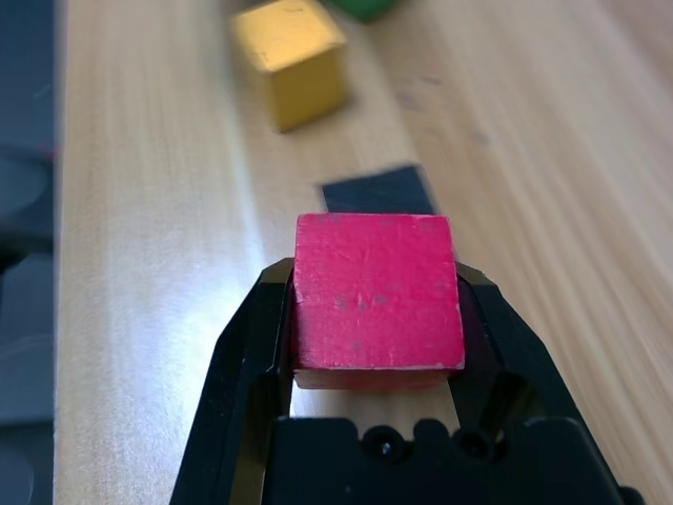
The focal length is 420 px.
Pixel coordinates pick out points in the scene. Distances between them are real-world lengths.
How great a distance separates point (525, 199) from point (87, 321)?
0.648 ft

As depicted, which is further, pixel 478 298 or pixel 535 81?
pixel 535 81

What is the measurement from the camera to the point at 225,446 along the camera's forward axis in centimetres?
6.5

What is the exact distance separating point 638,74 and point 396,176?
5.63 inches

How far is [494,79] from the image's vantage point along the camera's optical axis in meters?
0.220

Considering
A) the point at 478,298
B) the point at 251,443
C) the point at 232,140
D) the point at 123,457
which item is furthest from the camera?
the point at 232,140

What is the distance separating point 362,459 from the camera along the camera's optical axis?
5.8cm

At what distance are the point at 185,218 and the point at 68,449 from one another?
0.333 ft

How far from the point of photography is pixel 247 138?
0.210m

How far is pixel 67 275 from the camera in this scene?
180mm

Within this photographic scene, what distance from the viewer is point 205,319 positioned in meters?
0.172

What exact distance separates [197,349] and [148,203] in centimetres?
7.6

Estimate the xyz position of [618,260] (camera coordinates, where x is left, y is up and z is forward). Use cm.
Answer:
(-12.1, -0.4, 17.2)

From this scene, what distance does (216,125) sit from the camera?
214 mm

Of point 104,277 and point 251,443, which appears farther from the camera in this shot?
point 104,277

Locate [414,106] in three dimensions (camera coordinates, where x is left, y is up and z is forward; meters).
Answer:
(-0.043, 0.075, 0.214)

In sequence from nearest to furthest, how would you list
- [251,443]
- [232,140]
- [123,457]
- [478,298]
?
1. [251,443]
2. [478,298]
3. [123,457]
4. [232,140]

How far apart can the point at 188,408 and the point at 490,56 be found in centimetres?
23.1

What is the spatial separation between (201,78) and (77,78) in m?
0.070

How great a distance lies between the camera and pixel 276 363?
0.263ft

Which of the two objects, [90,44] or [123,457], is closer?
[123,457]

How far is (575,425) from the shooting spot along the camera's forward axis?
2.48 inches

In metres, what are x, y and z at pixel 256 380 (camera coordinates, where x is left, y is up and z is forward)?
(0.014, -0.024, 0.077)
